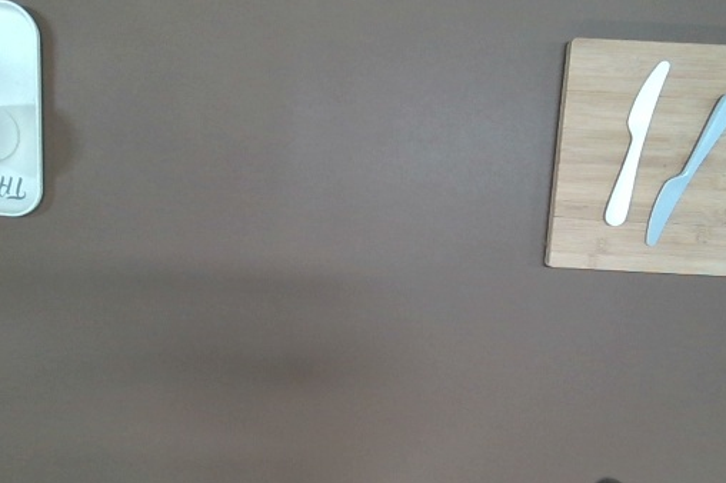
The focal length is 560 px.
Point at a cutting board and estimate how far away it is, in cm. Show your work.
Pixel: (725, 230)
Edges: (689, 273), (700, 45)
Size in pixels = √((700 - 689)² + (273 - 45)²) = 228 px
Physical size ≈ 23.7 cm
Depth = focal length × physical size / size in pixels = 560 × 23.7 / 228 = 58.2 cm
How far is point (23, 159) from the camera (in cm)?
59.8
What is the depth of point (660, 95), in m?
0.572
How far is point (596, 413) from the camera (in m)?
0.655
